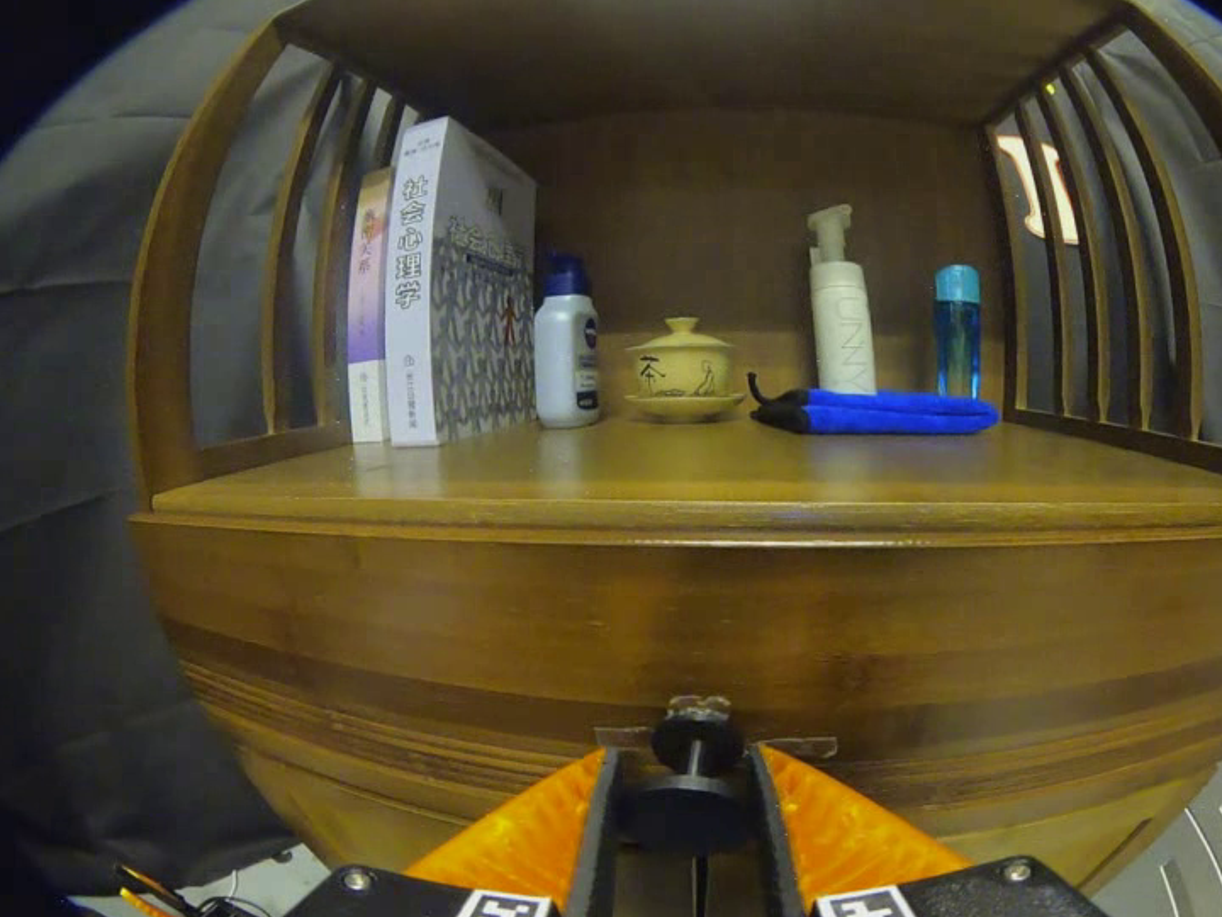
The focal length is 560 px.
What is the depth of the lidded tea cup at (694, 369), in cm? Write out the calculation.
Actual span ≈ 6.5 cm
Opposite edges: (633, 369), (730, 369)
Apparent span = 730 − 633 = 97 px
Distance = focal length × actual span ÷ apparent span = 560 × 6.5 ÷ 97 = 37.5 cm
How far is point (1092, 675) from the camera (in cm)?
14.8
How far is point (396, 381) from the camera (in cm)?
28.3
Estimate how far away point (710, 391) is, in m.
0.361
